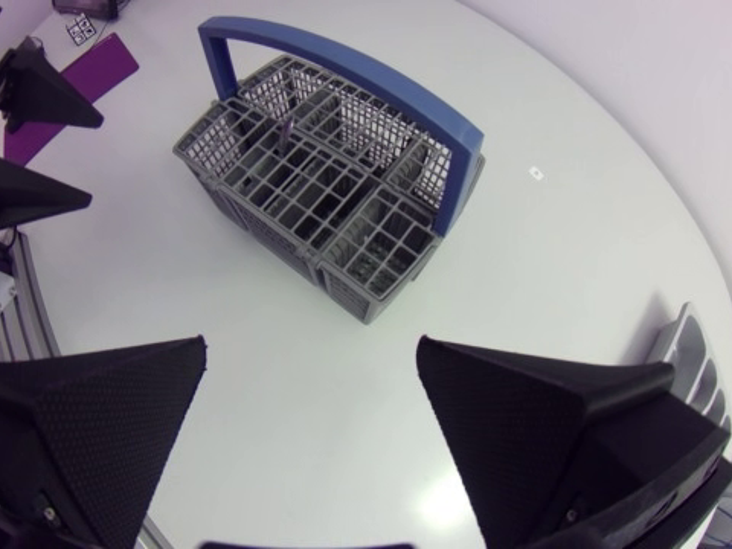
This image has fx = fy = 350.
### Which object, the point at (185, 467) or the point at (166, 125), has more distance to the camera?
The point at (166, 125)

### Which object, the point at (139, 481) or the point at (226, 449), has more distance to the camera?
The point at (226, 449)

### Which object, the point at (128, 252) or the point at (232, 433), has more distance to the camera?
The point at (128, 252)

### In this picture, how far from the camera is the point at (127, 282)? No need to be exact. Don't use digits.
Thirty-three centimetres

